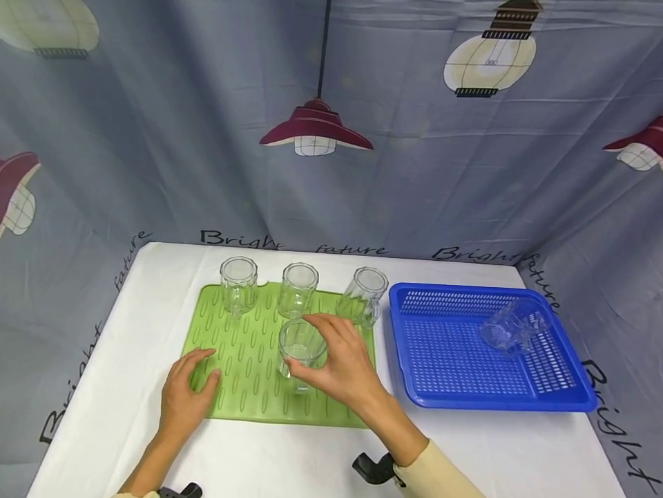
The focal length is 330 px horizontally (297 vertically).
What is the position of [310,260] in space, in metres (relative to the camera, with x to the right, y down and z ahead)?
(-0.058, 0.036, 0.894)

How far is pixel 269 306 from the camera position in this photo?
748 millimetres

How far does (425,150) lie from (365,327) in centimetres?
41.7

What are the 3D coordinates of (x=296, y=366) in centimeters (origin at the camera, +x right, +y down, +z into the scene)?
(-5.2, 19.1, 47.7)

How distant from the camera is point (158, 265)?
767 mm

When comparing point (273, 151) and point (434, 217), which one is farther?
point (434, 217)

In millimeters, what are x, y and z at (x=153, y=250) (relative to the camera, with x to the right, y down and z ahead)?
(-450, 5, 798)

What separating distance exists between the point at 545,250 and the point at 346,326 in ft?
2.127

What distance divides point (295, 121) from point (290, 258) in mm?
422

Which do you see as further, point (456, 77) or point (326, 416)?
point (326, 416)

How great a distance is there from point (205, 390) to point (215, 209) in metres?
0.407

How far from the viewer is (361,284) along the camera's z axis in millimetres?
676

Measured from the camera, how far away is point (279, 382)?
64.6cm

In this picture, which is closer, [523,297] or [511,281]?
[523,297]

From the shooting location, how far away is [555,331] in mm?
695

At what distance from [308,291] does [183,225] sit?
1.154 ft

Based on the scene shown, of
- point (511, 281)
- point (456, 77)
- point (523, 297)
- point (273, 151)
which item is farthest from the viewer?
point (511, 281)

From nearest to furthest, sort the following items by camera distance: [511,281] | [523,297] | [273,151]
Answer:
[273,151]
[523,297]
[511,281]

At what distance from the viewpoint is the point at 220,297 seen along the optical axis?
0.739 meters

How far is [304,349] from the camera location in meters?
0.649

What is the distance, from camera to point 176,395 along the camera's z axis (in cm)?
51.9

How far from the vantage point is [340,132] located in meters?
0.562

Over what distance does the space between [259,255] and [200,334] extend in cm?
25.6
